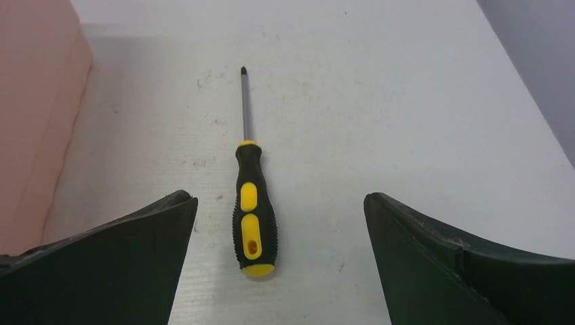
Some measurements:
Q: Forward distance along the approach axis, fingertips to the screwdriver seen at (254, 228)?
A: 0.007m
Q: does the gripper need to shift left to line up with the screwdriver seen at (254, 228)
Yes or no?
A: yes
